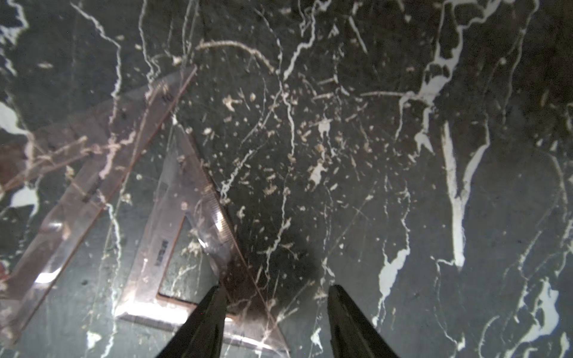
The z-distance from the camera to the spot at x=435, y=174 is 0.115 m.
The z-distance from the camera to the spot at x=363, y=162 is 0.107 m.
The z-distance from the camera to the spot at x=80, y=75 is 0.084 m.
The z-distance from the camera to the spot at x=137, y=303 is 0.096 m.
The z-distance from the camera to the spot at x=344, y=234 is 0.109 m.
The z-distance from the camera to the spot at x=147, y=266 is 0.095 m.
